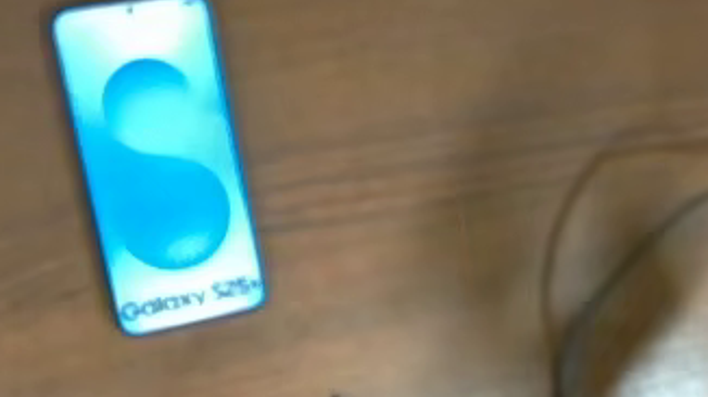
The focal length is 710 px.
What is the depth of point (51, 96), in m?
0.335
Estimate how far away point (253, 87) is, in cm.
35.9
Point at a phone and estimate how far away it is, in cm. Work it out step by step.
Position in the image: (135, 44)
Edge pixels: (126, 0), (198, 319)
Size in the image = √((198 − 126)² + (319 − 0)²) = 327 px
Physical size ≈ 15.7 cm
Depth = focal length × physical size / size in the image = 710 × 15.7 / 327 = 34.1 cm
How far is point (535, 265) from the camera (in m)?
0.406
